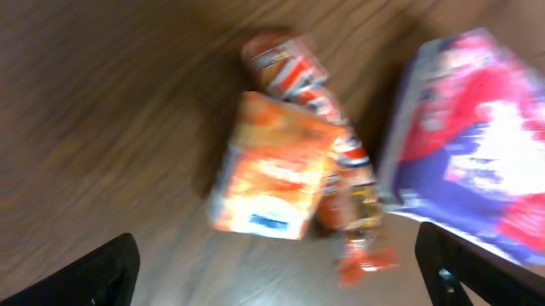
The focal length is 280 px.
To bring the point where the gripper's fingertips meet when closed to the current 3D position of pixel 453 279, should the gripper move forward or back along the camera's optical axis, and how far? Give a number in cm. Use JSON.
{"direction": "back", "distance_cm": 1.8}

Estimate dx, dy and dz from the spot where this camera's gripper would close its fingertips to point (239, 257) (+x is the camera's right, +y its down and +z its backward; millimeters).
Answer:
(-20, 36, -90)

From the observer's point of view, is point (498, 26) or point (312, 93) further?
point (498, 26)

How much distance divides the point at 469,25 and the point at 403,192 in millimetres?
194

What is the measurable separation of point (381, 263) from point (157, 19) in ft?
0.71

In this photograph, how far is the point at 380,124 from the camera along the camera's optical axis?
0.22 meters

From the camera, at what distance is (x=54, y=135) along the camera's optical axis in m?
0.15

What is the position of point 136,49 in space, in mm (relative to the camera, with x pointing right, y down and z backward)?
(-81, -62, -166)

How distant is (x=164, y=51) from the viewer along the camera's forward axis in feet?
0.56

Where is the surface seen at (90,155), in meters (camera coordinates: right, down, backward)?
(-0.103, 0.002, -0.158)

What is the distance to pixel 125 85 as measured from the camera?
0.539 feet

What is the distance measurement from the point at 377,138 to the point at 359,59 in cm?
6.5

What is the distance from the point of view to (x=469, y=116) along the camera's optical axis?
17.6 centimetres

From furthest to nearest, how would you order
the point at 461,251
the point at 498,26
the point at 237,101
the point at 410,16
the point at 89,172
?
the point at 498,26 → the point at 410,16 → the point at 237,101 → the point at 89,172 → the point at 461,251

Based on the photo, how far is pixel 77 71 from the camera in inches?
6.17

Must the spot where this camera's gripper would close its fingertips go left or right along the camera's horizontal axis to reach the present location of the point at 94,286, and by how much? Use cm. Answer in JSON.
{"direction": "left", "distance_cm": 4.5}

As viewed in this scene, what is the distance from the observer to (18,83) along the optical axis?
14.7 centimetres

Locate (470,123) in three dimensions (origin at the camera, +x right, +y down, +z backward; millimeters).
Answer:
(129, -18, -176)

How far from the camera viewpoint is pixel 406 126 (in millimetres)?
192

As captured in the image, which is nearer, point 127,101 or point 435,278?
point 435,278

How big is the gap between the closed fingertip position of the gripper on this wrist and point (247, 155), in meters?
0.06

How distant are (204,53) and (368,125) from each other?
0.13m

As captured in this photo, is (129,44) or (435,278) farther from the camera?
(129,44)

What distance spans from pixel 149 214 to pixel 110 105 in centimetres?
6.9

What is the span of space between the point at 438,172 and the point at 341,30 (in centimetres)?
12.5

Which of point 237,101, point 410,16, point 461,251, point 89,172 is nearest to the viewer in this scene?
point 461,251

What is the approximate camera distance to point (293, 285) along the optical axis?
0.647 feet
